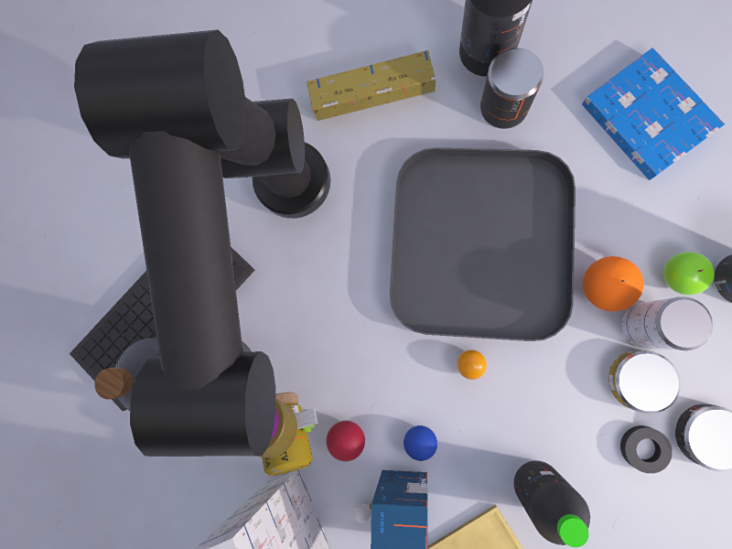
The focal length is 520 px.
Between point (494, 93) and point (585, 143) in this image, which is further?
point (585, 143)

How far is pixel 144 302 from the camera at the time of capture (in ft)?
2.70

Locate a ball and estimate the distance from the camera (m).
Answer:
[345, 441], 0.726 m

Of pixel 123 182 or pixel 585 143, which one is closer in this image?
pixel 585 143

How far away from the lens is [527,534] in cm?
73.8

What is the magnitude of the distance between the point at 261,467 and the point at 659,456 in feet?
1.87

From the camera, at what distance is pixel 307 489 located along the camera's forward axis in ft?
2.55

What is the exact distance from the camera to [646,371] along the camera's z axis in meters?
0.71

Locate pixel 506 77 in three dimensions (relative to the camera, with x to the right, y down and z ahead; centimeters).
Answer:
(19.1, -26.7, 70.6)

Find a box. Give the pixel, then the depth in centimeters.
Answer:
(400, 511), 61.0 centimeters

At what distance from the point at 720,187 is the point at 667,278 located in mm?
170

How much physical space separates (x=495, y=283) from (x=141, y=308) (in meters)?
0.55

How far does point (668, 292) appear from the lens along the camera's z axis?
75.5 centimetres

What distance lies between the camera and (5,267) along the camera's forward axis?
87.6cm

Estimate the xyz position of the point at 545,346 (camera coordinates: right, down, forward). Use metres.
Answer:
(0.264, 0.106, 0.765)

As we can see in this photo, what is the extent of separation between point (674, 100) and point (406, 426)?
620 mm

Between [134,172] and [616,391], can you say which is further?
[616,391]

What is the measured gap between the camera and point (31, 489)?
2.710ft

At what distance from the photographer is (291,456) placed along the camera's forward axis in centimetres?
66.5
